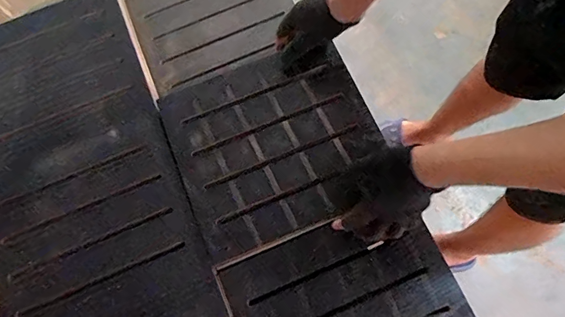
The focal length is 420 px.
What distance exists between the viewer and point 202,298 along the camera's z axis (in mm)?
613

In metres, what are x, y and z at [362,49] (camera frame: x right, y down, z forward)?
(0.289, -0.391, 1.507)

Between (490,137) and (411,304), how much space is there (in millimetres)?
280

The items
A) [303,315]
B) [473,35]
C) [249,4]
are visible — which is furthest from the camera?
[473,35]

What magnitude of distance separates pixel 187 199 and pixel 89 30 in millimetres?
378

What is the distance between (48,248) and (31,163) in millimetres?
147

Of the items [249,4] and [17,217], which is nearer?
[17,217]

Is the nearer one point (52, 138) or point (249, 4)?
point (52, 138)

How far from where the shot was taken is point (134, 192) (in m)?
0.660

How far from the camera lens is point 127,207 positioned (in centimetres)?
65.5

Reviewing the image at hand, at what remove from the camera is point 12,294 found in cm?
61.6

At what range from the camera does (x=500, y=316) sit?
1.206 metres

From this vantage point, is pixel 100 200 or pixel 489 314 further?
pixel 489 314

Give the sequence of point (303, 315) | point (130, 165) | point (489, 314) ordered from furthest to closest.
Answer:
1. point (489, 314)
2. point (130, 165)
3. point (303, 315)

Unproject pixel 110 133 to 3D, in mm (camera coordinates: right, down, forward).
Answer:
(-288, -42, 703)

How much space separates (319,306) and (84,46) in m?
0.602

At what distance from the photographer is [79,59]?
74.4 centimetres

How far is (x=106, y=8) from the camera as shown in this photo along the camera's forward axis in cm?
77.4

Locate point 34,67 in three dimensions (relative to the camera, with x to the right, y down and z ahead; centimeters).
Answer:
(-43.6, -16.0, 73.8)

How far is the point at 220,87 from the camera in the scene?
0.707 m

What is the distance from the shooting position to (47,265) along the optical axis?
2.067 feet

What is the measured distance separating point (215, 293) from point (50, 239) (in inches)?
10.58

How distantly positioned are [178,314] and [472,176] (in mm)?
440
